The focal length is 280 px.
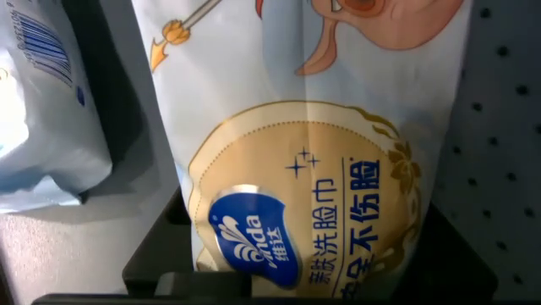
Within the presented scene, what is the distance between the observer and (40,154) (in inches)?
4.63

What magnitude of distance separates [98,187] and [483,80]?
26.8 cm

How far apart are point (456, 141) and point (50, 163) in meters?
0.252

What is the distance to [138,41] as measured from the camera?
206mm

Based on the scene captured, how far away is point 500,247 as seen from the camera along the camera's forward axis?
0.654 ft

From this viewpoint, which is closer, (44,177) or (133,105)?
(44,177)

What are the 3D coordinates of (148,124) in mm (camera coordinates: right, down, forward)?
(-86, -21, 203)

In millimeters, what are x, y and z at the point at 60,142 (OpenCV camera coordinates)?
(-90, -5, 123)

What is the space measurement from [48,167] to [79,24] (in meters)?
0.123

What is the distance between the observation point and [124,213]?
187mm

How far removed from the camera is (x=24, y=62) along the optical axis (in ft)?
0.368

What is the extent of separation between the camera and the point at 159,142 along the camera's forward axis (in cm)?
20.2

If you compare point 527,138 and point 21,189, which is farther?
point 527,138

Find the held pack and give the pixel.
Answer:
(313, 169)

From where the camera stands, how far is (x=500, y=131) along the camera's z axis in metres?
0.186

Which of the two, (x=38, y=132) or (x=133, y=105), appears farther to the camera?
(x=133, y=105)

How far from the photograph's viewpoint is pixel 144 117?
0.203 meters

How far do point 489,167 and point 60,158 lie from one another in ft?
0.855
